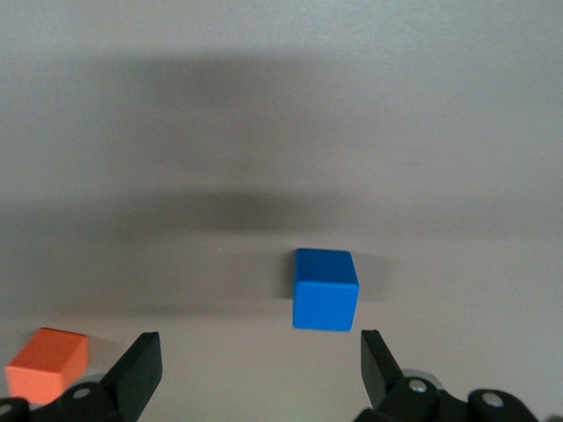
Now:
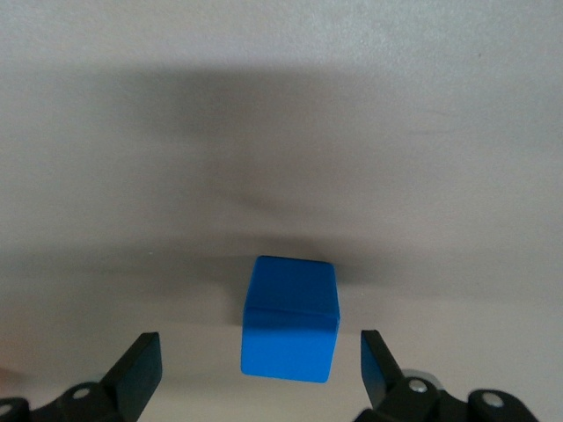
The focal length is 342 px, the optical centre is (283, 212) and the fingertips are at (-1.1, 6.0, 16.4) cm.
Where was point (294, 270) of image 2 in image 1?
[324, 257]
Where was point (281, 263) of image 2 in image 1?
[314, 252]
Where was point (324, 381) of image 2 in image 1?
[348, 329]
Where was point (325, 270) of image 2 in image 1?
[346, 256]
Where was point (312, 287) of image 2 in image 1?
[339, 267]
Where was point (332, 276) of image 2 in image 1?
[350, 260]
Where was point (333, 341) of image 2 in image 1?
[357, 300]
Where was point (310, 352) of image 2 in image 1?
[341, 309]
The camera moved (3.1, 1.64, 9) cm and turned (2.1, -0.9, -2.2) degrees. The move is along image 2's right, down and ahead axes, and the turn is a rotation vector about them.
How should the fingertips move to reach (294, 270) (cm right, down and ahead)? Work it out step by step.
In image 1: (324, 257)
Lens distortion: small
With the camera's turn undone = (324, 257) rotated by (-2.1, 0.9, 2.2) degrees = (328, 272)
Disparity in x = 328 - 294 = 34 px
Pixels from centre = 328 - 283 = 45 px
Depth = (focal length * move right - pixels from centre * move ahead) / disparity = (342 * 3.1 - 45 * 9) / 34 = (1060.2 - 405) / 34 = 655.2 / 34 = 19.3 cm
Right of the camera = (x - centre x) * depth / focal length = (294 - 283) * 19.3 / 342 = 0.6 cm
Down from the camera = (y - centre y) * depth / focal length = (270 - 212) * 19.3 / 342 = 3.3 cm
Offset = (right, down, depth) - fingertips = (0.6, 3.3, 19.3) - (-1.1, 6.0, 16.4) = (1.7, -2.7, 2.9) cm
Between the fingers? no
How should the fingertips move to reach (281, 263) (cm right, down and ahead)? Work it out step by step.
In image 1: (314, 252)
Lens distortion: small
With the camera's turn undone = (314, 252) rotated by (-2.1, 0.9, 2.2) degrees = (318, 266)
Disparity in x = 318 - 281 = 37 px
Pixels from centre = 318 - 283 = 35 px
Depth = (focal length * move right - pixels from centre * move ahead) / disparity = (342 * 3.1 - 35 * 9) / 37 = (1060.2 - 315) / 37 = 745.2 / 37 = 20.1 cm
Right of the camera = (x - centre x) * depth / focal length = (281 - 283) * 20.1 / 342 = -0.1 cm
Down from the camera = (y - centre y) * depth / focal length = (263 - 212) * 20.1 / 342 = 3.0 cm
Offset = (right, down, depth) - fingertips = (-0.1, 3.0, 20.1) - (-1.1, 6.0, 16.4) = (1.0, -3.0, 3.7) cm
Between the fingers? no
